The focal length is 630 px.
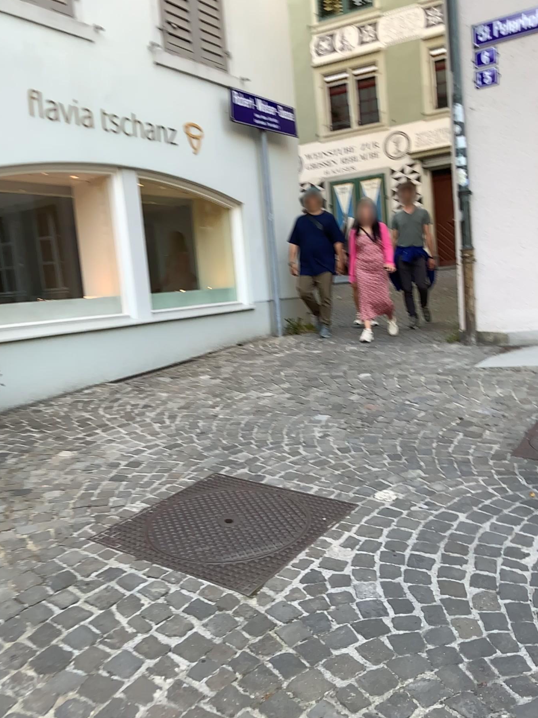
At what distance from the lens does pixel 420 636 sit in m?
1.89

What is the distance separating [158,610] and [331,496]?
1.06 metres

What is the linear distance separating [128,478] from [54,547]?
73 centimetres

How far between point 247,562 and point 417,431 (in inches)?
66.2

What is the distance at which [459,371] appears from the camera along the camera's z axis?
496 centimetres

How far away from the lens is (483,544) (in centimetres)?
237

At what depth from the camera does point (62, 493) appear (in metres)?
3.05

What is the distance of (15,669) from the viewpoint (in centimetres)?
183

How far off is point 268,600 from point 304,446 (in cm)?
155

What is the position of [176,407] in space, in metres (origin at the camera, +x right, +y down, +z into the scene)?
(-0.66, 0.35, 4.54)

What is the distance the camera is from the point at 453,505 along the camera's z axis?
2713mm

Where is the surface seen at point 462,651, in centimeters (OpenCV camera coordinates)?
(55, 83, 182)

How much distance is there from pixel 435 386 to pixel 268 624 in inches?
116

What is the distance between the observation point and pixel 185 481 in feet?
10.4

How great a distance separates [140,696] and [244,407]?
110 inches

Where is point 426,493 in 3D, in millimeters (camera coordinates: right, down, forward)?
(704, 603, 2851)

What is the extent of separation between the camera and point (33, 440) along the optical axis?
154 inches

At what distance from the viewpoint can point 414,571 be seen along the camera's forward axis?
2220mm

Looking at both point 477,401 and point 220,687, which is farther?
point 477,401
